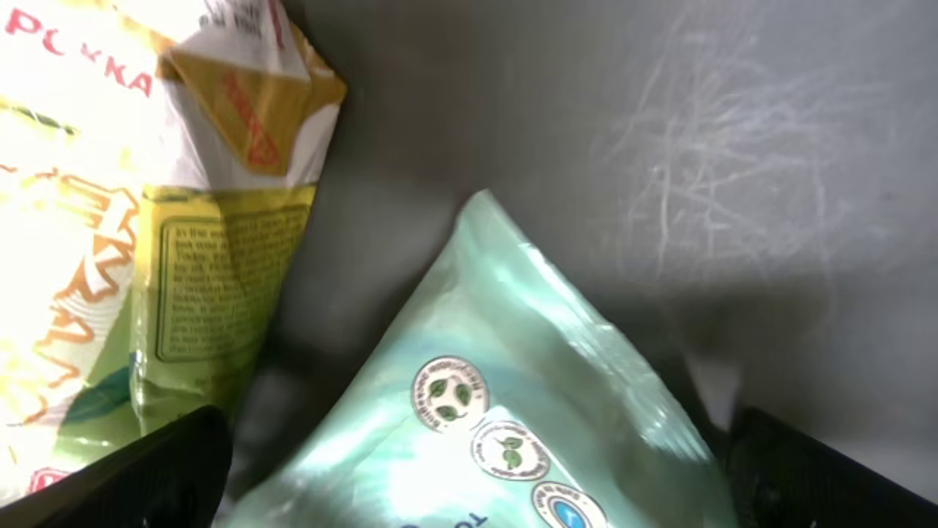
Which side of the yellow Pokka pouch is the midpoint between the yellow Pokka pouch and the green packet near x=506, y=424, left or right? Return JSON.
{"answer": "right"}
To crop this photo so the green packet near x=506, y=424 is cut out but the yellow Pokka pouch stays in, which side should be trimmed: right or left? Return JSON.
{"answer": "right"}
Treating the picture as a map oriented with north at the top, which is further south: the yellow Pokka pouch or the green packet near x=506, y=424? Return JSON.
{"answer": "the green packet"}
